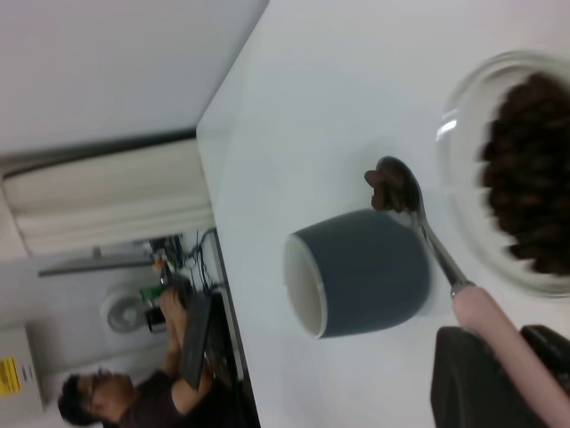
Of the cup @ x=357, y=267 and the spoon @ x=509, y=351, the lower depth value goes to the spoon.
